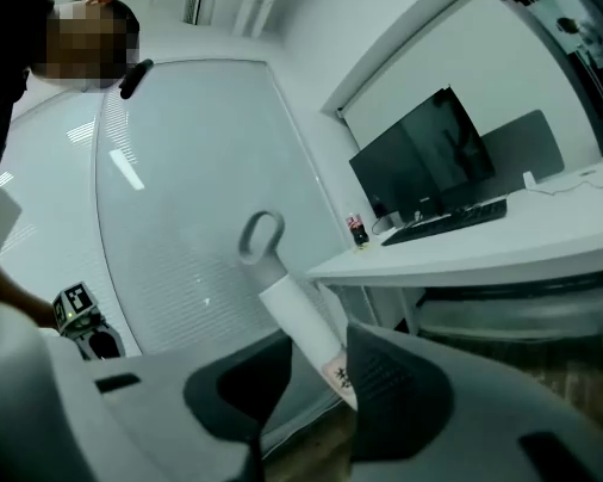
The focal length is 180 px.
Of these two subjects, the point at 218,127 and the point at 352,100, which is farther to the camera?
the point at 352,100

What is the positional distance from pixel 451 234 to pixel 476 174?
305 millimetres

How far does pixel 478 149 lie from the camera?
39.8 centimetres

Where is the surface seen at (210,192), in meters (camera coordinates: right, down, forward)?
(-0.429, -0.223, 0.800)

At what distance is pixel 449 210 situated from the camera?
0.63 m

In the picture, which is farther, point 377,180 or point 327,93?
point 327,93

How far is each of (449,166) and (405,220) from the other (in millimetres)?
390

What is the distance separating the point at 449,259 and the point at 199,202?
92.1 cm

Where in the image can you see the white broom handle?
(299, 322)

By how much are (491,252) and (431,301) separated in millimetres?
1190

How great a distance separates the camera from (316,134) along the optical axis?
1095 millimetres

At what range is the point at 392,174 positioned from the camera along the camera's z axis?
74.2cm

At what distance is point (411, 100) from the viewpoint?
73.4 centimetres

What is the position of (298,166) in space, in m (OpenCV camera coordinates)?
(-0.024, -0.440, 1.024)

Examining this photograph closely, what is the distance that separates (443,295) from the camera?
1073 millimetres

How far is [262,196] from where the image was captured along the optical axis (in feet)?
2.97

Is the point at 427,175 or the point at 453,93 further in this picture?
the point at 427,175

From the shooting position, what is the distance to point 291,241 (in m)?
0.92
